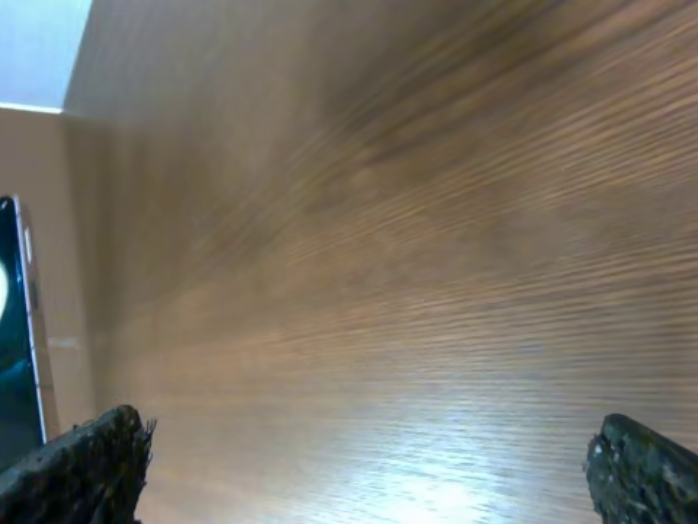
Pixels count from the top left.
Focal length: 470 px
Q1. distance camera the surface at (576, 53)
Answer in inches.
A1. The estimated depth of the surface at (576, 53) from the camera is 5.6 inches.

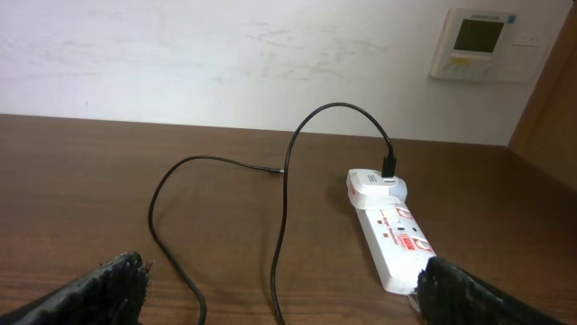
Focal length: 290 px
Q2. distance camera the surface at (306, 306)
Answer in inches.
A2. The estimated depth of the surface at (306, 306) from the camera is 10.8 inches.

